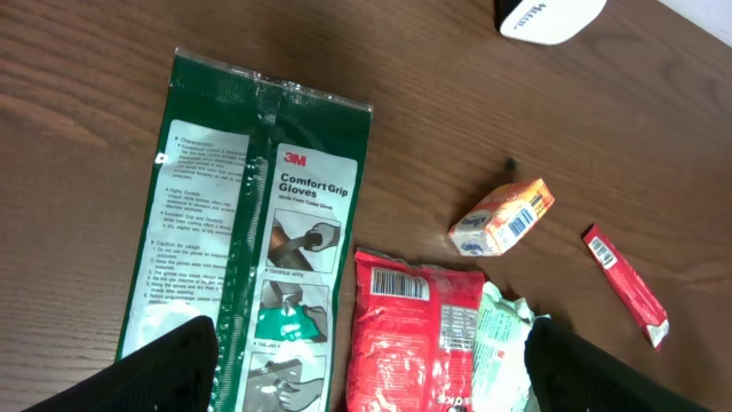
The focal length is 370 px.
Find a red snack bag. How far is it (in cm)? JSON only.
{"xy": [418, 301], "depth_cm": 26.5}
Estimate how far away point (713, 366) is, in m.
0.438
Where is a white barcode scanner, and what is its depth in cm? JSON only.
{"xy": [542, 22], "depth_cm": 33.6}
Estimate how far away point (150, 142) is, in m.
0.241
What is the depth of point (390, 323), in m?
0.259
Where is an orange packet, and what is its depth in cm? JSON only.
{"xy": [509, 211], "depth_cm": 28.1}
